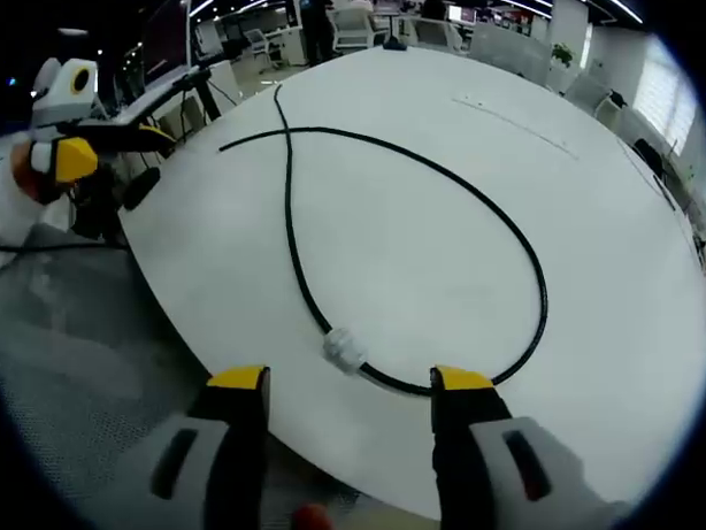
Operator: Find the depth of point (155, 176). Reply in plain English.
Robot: Approximately 330 millimeters.
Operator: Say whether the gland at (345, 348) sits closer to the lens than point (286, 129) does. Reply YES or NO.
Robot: YES.
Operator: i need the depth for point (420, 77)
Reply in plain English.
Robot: Point (420, 77) sits about 437 millimeters away.
